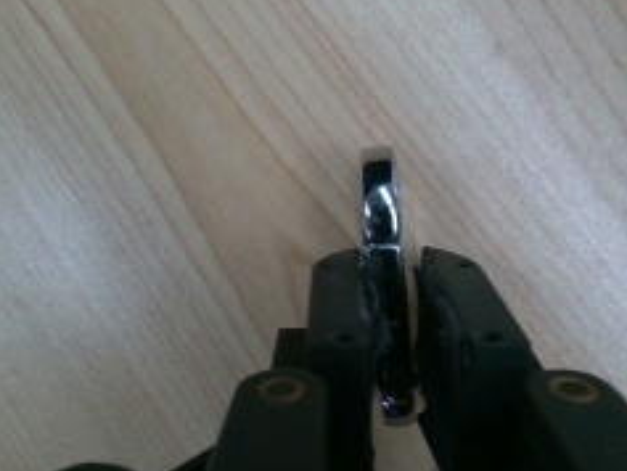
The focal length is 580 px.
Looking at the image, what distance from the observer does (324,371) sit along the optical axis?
73 millimetres

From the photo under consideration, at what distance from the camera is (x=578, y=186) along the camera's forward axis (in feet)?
0.353

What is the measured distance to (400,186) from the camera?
0.111 m

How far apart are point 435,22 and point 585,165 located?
0.131 ft

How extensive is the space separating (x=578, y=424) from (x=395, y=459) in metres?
0.046

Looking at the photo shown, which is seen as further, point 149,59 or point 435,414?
point 149,59

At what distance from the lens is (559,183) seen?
0.355 ft

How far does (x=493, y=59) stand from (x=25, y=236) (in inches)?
3.92

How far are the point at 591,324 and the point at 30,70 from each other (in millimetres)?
122

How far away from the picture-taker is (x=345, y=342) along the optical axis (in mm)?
73

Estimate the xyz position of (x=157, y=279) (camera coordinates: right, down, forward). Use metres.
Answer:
(-0.031, 0.009, 0.116)

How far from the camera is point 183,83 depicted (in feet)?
0.385

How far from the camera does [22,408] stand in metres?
0.119

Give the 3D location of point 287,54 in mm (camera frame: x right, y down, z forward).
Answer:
(-5, -35, 115)

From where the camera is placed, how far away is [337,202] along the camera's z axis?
113mm

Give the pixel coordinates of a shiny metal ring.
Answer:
(379, 213)
